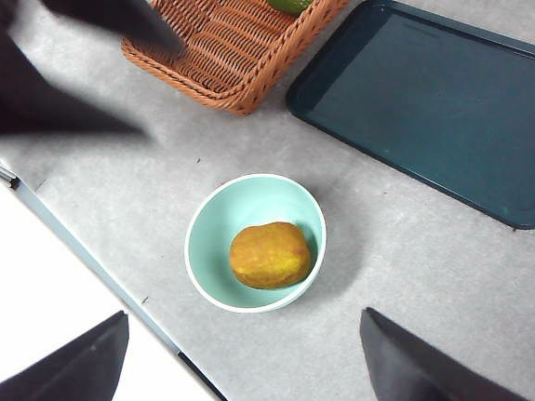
Before I do anything, I need to know how wide the yellow-brown fruit is. (Unit: mm) No need to be exact.

67 mm

What distance is the bowl from the camera at in mm? No need to be exact.

377 mm

The yellow-brown fruit — depth in mm? No need to be exact.

341 mm

please estimate depth for the glossy dark tray
(Unit: mm) No need to be exact.

392 mm

